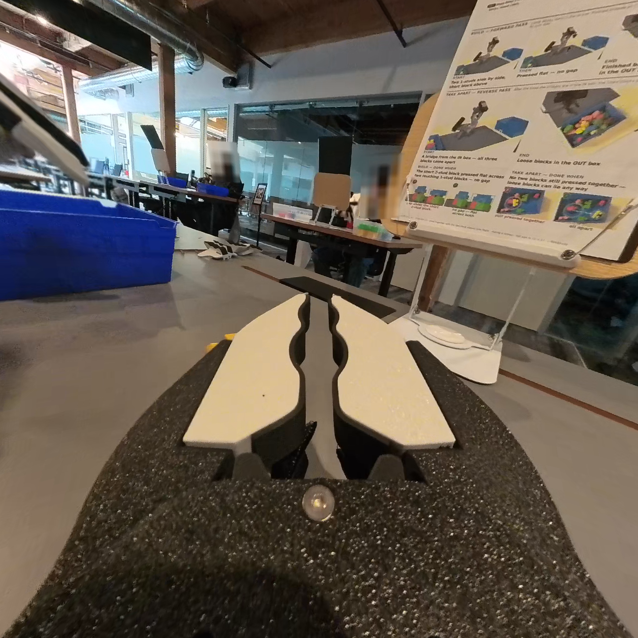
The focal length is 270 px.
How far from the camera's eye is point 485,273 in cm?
334.9

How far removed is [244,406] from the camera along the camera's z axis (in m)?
0.071

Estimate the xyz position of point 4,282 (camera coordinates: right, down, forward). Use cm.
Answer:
(-35.6, -4.1, 30.3)

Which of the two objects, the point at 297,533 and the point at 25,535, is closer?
the point at 297,533

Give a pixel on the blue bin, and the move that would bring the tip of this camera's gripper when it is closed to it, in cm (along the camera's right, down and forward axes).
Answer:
(83, 241), offset (-30.1, -8.9, 19.9)

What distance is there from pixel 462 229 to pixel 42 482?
0.488 metres

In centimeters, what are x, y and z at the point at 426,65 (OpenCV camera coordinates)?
(129.0, -305.4, 322.3)

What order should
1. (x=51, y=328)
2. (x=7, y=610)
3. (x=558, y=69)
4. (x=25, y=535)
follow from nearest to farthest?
(x=7, y=610) < (x=25, y=535) < (x=51, y=328) < (x=558, y=69)

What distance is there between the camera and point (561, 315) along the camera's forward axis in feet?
9.940

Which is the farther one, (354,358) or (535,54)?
(535,54)

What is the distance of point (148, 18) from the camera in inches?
137.56

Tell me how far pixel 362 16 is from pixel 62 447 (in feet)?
17.111

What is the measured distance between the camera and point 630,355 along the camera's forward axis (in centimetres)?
239.1

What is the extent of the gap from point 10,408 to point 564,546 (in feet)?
0.954

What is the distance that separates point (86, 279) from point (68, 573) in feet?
1.423

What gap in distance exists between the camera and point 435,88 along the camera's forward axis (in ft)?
10.578

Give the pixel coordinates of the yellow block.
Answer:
[211, 346]

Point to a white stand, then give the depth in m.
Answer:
(459, 349), 0.414 m

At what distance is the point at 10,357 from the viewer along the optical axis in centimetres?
23.0

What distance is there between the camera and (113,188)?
4428 millimetres
